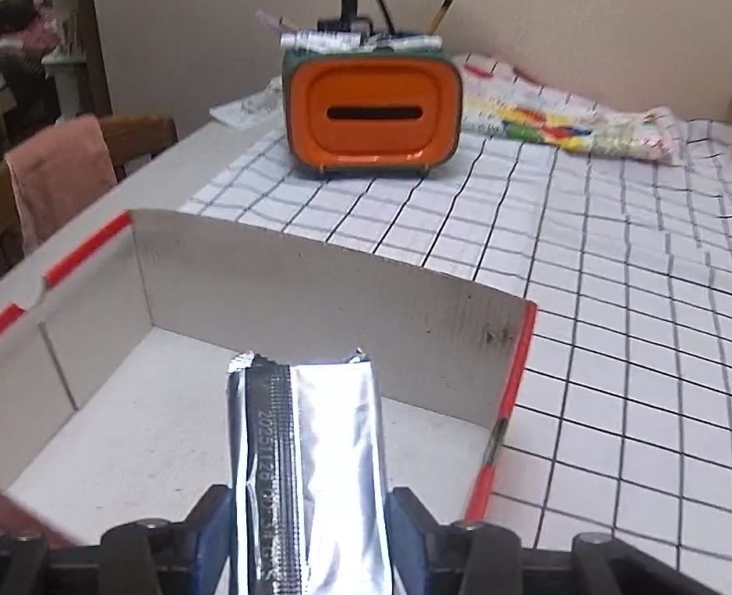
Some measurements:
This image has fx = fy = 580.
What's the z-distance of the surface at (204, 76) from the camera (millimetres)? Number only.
1116
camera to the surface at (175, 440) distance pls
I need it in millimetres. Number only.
355
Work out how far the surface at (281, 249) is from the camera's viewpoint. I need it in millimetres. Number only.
357
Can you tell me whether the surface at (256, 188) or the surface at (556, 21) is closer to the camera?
surface at (256, 188)
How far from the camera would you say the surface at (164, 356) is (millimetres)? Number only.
416
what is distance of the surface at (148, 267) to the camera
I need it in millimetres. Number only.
406
